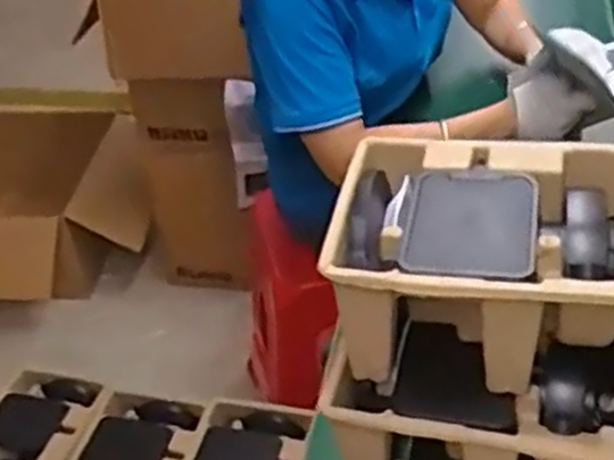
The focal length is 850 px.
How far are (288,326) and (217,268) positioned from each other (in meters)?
0.424

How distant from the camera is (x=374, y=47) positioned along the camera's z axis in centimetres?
109.8

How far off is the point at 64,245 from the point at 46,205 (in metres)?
0.277

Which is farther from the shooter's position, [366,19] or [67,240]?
[67,240]

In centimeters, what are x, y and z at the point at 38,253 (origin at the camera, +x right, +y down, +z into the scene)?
(-62.8, 5.6, 203.9)

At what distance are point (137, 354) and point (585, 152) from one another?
5.267 feet

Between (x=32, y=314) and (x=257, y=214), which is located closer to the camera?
(x=257, y=214)

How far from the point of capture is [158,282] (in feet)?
6.790

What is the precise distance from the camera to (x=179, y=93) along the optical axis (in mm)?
1787

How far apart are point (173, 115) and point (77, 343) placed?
2.000 feet

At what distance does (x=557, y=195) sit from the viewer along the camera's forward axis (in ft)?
1.787

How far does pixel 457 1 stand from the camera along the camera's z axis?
129.8cm

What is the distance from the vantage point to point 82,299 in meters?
2.087

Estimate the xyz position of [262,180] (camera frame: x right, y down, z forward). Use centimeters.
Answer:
(-9.1, -10.2, 175.2)

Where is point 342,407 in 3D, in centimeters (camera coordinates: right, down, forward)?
(2.4, 11.7, 56.1)

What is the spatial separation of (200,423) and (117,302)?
1028 mm

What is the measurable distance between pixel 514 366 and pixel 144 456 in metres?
0.662

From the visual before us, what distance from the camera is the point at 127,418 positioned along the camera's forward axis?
1110 millimetres

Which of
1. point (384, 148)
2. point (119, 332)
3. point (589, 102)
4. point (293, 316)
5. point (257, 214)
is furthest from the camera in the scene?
point (119, 332)

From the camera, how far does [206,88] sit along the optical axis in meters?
1.771

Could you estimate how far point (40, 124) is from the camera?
2.171m

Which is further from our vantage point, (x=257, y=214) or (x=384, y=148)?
(x=257, y=214)

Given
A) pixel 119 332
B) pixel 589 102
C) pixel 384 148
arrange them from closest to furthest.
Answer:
1. pixel 384 148
2. pixel 589 102
3. pixel 119 332
